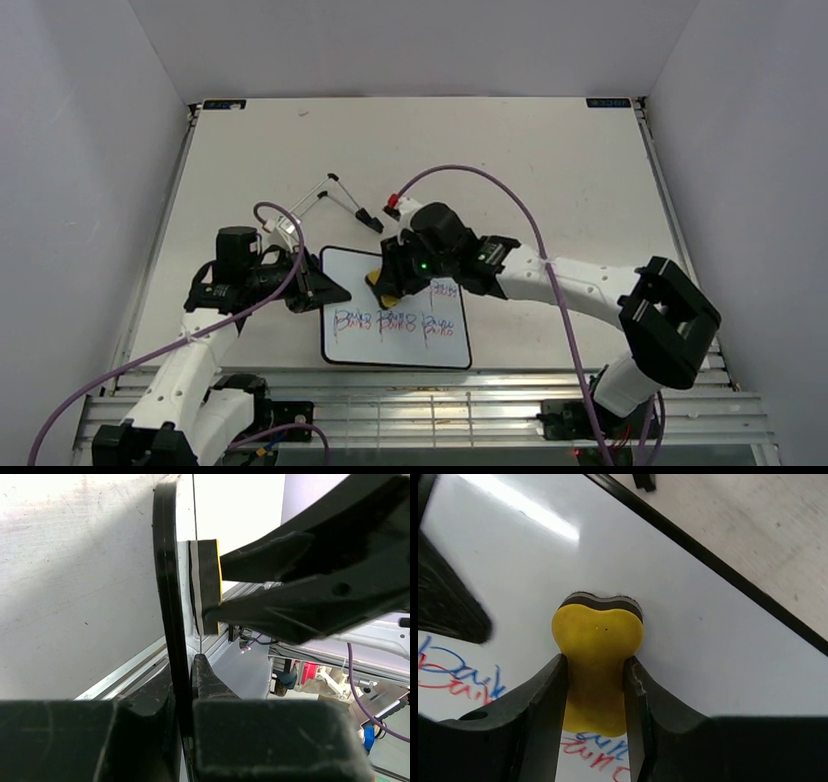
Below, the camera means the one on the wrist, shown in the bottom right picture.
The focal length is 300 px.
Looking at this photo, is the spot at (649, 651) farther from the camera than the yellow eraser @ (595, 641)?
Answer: yep
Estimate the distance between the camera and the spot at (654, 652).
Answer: 15.3 cm
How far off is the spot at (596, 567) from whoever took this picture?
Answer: 13.6 cm
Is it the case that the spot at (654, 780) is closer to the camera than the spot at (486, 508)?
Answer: yep
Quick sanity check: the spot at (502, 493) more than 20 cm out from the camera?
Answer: nope
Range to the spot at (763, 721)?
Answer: 3.5 cm
